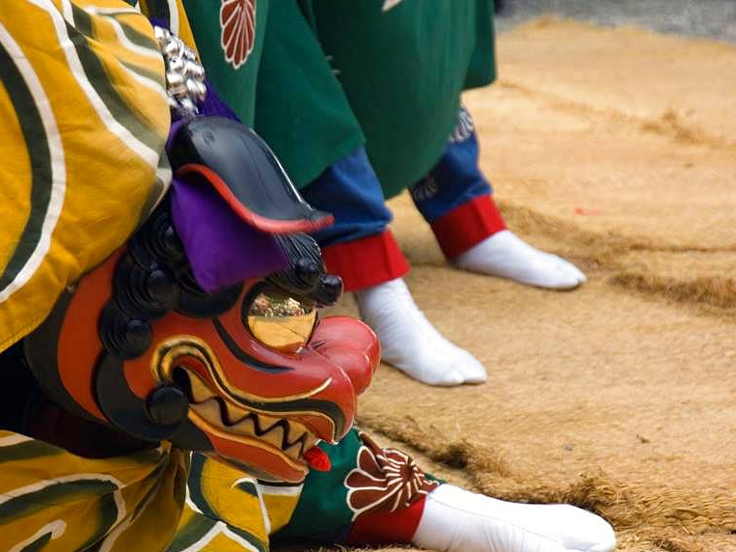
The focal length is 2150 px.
As far as I can tell, the lion dance mask at pixel 213,339 is 2.2 m from the camera.
The scene depth at pixel 90,311 is 2.2 m.
The distance between the lens and pixel 166,134 is 2.1 m.
The distance between the lens and pixel 43,201 is 2.1 m.
From where the picture was taken, the purple cloth on mask at pixel 219,237 is about 2.1 m away.
